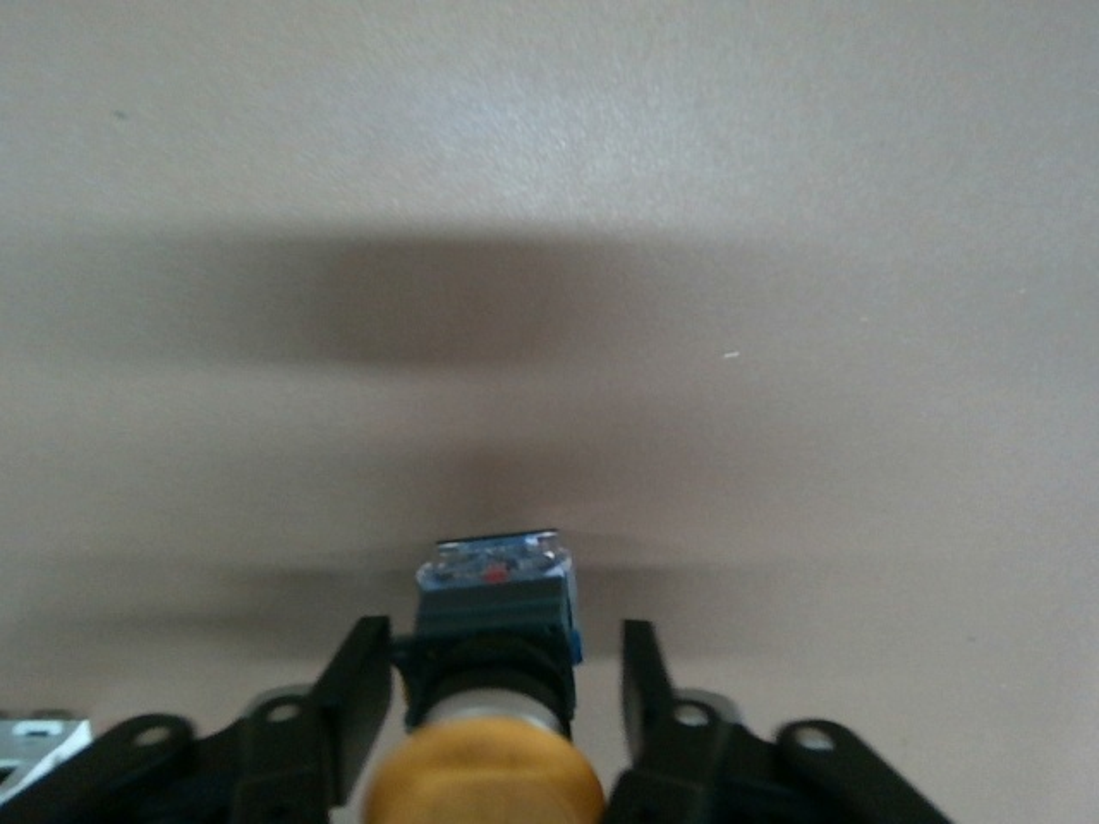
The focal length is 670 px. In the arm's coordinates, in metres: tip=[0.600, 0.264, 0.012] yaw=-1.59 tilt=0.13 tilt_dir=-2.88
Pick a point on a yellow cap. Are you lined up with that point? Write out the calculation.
Yellow cap: pixel (474, 771)
Going straight down, the gripper lands at: (510, 625)
Error right in the picture ≈ -0.003 m
Error up in the picture ≈ 0.022 m (measured in the arm's xy plane; from this camera angle, the point appears below the landing spot)
Picture right, in the arm's axes = (cos(yaw), sin(yaw)) = (cos(-1.59), sin(-1.59)) = (-0.019, -1.000)
Picture up, in the arm's axes = (-sin(yaw), cos(yaw)) = (1.000, -0.019)
Move = error right × picture right + error up × picture up = -0.003 × (-0.019, -1.000) + 0.022 × (1.000, -0.019) = (0.022, 0.003) m
Goal = tip + move = (0.600, 0.264) + (0.022, 0.003) = (0.622, 0.267) m
Distance to move = √(0.022² + 0.003²) = 0.022 m
Lined up (within 0.02 m)? 0.022 ≥ 0.02, so no
